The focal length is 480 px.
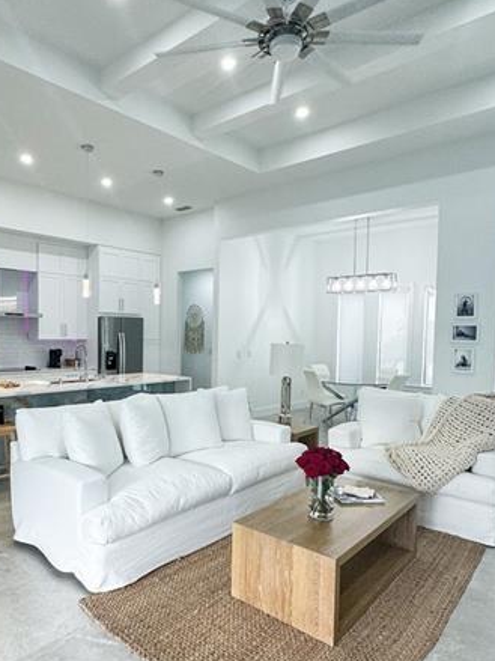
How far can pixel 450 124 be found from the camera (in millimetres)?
4794

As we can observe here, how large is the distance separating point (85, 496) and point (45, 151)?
160 inches

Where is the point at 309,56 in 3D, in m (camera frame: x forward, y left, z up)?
(3.10, -0.34, 1.67)

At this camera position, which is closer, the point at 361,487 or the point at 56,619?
the point at 56,619

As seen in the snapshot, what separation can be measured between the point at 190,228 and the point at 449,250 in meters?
3.98

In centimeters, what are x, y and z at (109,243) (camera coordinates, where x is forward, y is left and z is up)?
(724, 220, 135)

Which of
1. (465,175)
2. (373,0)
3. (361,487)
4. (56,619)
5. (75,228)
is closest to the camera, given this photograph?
(56,619)

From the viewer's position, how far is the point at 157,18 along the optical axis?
3472 millimetres

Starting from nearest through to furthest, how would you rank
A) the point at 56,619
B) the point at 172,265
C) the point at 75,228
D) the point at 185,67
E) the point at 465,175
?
the point at 56,619, the point at 185,67, the point at 465,175, the point at 75,228, the point at 172,265

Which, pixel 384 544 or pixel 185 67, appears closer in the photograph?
pixel 384 544

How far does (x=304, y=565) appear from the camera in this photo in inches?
85.8

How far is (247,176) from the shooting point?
6086 millimetres

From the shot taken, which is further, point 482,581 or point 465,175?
point 465,175

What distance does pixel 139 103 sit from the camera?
4.43m

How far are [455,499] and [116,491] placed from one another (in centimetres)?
233

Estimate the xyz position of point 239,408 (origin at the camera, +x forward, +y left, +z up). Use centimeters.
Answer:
(409, 9, -68)

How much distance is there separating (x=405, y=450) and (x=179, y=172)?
13.3ft

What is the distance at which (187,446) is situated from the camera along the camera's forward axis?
11.5ft

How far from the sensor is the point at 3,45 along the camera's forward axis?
3316mm

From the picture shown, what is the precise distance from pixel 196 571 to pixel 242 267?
564 cm

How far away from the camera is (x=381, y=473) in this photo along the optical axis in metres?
3.67

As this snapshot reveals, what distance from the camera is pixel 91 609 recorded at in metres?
2.18

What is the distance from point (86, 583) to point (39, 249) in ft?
17.7
